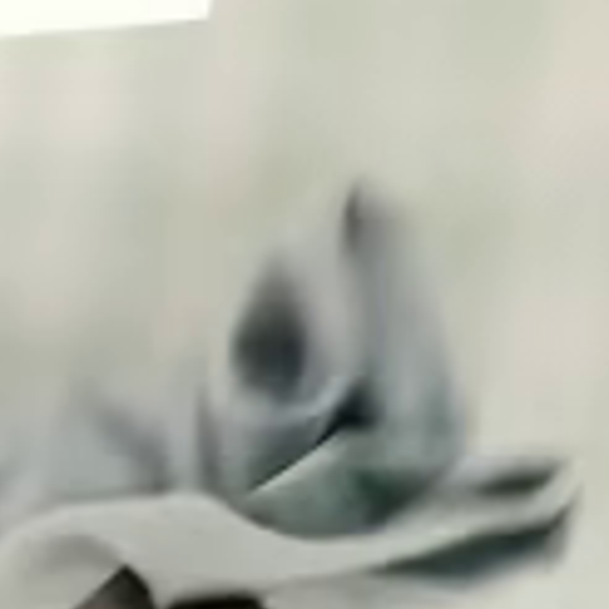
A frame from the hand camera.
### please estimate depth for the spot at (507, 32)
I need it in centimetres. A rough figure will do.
I'd estimate 45 centimetres.

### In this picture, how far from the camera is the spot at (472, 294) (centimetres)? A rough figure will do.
Estimated at 44 centimetres.

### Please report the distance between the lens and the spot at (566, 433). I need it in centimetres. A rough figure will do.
Somewhere near 42 centimetres.

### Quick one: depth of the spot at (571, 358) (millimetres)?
428 millimetres or so.

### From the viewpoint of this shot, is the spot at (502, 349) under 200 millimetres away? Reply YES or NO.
NO

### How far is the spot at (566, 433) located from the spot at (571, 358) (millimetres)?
Around 27 millimetres.

